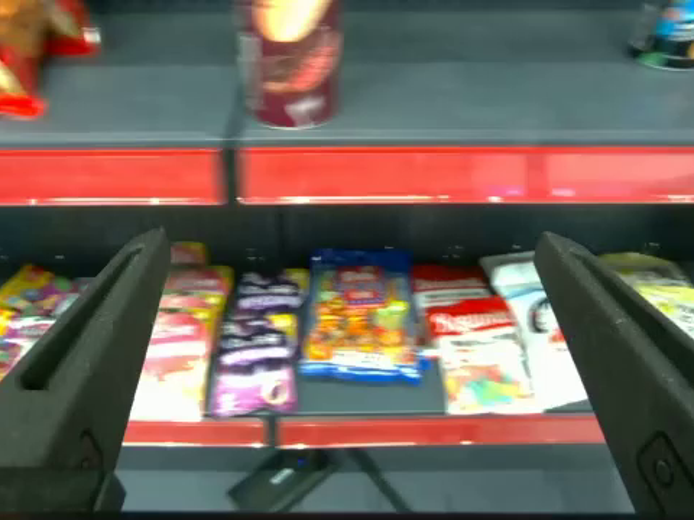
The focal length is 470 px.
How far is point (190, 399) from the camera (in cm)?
64.1
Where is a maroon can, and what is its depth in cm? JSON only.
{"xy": [286, 58], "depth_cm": 31.1}
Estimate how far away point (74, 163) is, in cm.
34.1
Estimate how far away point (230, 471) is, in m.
0.933
